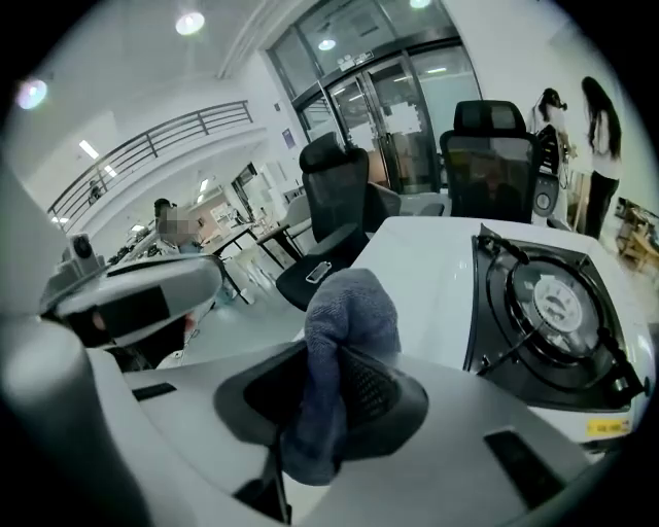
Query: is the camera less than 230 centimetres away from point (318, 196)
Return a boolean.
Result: True
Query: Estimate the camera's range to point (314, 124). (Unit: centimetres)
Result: 277.9 centimetres
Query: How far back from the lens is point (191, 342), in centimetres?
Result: 154.3 centimetres
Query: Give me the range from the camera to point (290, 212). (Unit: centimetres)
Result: 154.7 centimetres
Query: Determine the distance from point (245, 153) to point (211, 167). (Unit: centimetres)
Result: 106.9 centimetres
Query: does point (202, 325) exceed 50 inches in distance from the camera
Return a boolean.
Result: True
